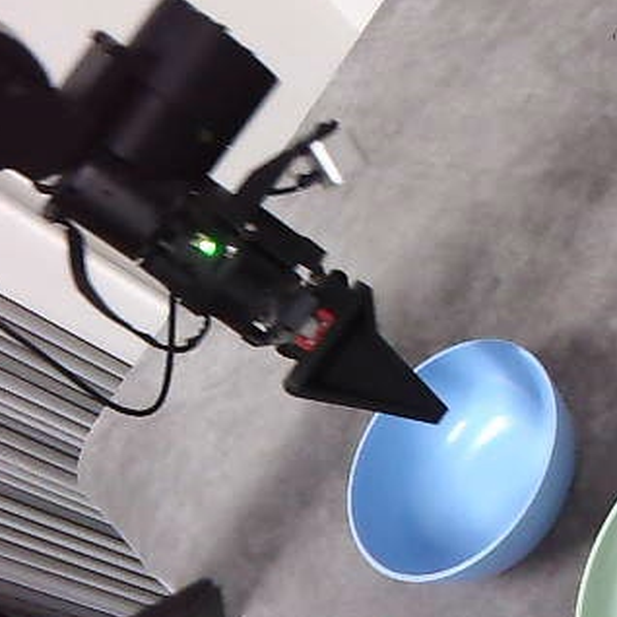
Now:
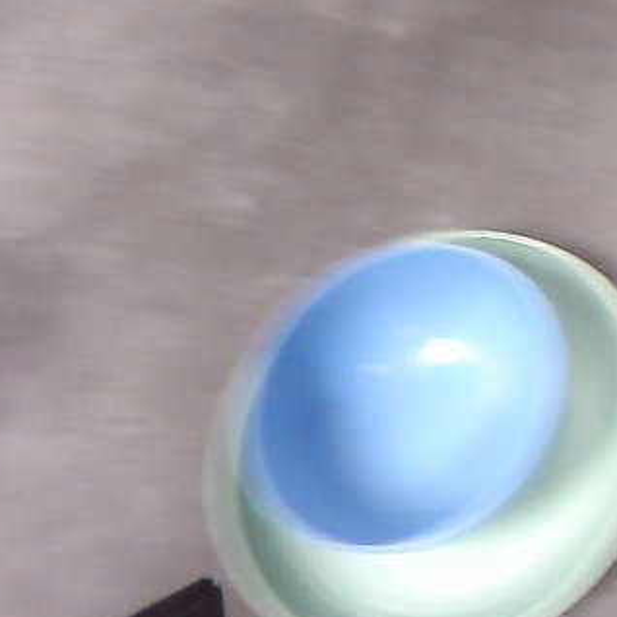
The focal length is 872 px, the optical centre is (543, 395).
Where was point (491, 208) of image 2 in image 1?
out of view
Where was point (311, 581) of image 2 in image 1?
out of view
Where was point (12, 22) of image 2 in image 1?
[442, 136]
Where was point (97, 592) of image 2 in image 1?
out of view
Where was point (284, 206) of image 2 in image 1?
out of view
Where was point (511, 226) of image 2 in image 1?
out of view
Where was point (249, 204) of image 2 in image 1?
out of view
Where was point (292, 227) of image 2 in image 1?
out of view
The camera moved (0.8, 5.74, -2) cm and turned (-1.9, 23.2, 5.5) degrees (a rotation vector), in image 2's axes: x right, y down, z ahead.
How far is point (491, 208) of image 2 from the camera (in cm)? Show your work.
Same point in image 1: out of view, so can't triangulate
Depth by eye ≈ 44.9 cm
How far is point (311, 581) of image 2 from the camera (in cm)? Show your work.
Same point in image 1: out of view, so can't triangulate
Depth by eye ≈ 39.0 cm
